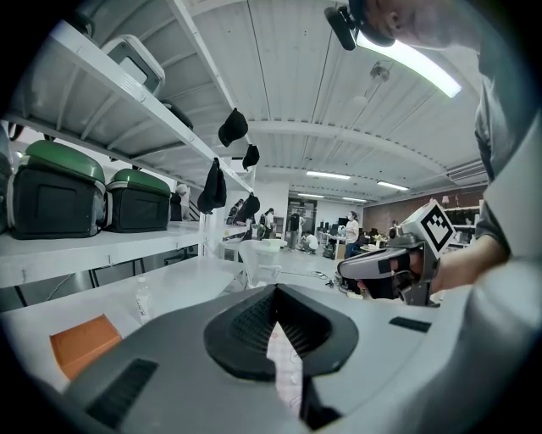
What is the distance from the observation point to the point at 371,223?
186.17 inches

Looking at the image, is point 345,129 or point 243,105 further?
point 345,129

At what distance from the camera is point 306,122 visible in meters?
1.917

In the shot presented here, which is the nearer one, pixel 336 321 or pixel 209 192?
pixel 336 321

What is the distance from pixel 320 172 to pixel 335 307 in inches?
138.39

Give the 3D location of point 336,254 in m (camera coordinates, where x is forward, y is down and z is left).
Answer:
(3.909, 1.144, -2.096)

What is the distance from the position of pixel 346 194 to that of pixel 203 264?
5.336 metres

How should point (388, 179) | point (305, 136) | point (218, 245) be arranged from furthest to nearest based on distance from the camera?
point (388, 179), point (305, 136), point (218, 245)

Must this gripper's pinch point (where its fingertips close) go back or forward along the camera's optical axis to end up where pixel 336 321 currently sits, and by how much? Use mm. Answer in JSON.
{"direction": "back", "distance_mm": 64}

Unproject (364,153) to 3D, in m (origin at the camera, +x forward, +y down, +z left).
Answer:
(2.385, -1.561, -2.110)

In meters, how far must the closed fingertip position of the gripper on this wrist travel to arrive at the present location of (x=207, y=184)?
0.596

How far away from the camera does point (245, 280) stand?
1339mm

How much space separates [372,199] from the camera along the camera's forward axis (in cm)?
455.7

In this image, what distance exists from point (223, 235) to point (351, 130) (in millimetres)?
2674

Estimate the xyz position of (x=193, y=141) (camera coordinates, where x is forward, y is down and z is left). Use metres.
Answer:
(0.428, -0.324, 0.330)

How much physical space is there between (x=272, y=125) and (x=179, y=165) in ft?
6.278

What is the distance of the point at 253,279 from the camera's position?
1.063 m

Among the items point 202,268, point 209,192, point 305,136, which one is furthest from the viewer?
point 305,136

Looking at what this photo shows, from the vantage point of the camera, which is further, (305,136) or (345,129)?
(305,136)

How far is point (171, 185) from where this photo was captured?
2709 millimetres

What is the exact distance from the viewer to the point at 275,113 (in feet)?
5.844

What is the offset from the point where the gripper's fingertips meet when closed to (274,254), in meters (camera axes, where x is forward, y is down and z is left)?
(1.478, 0.385, -0.010)

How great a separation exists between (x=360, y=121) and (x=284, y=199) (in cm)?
338.7

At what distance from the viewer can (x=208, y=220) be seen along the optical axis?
1.524 m

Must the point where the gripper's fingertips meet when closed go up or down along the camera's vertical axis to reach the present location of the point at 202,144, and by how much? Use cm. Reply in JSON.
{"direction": "up", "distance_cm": 39.9}

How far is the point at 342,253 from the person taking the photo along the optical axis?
12.783 ft

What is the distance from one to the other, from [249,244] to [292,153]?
2700 millimetres
